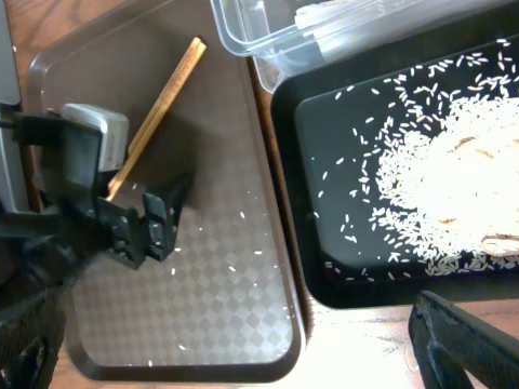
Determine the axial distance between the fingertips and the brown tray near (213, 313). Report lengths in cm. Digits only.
20.0
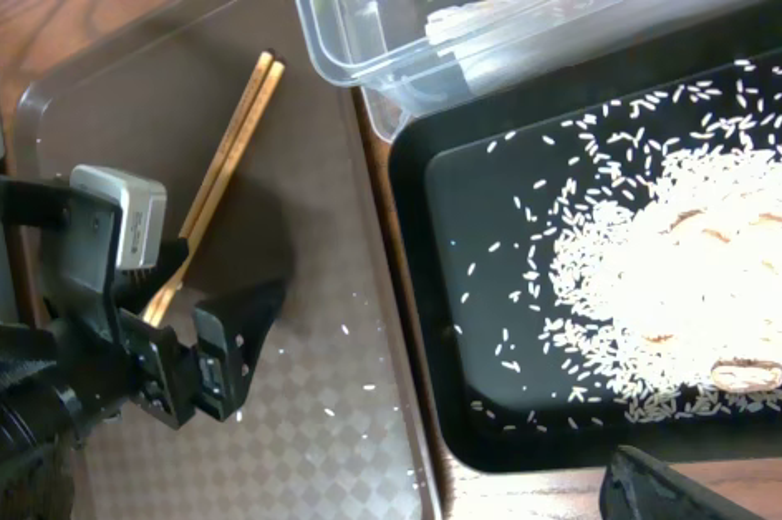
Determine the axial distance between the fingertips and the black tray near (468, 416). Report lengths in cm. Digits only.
18.4
